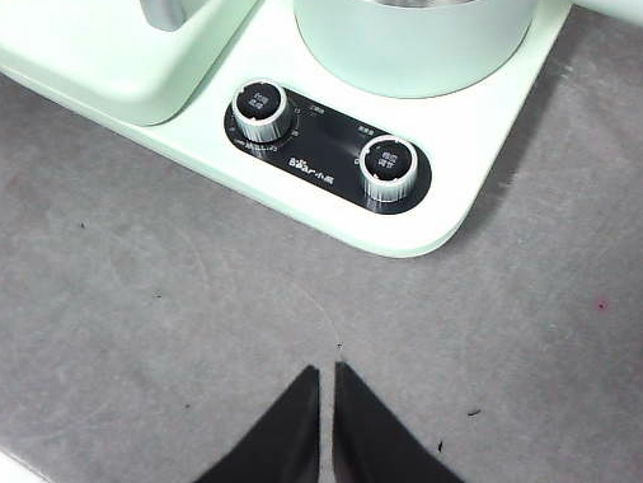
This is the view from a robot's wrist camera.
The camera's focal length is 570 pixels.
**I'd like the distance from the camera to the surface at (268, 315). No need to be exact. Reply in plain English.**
Looks like 37 cm.

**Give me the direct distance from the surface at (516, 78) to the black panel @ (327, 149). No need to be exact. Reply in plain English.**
Best guess: 13 cm.

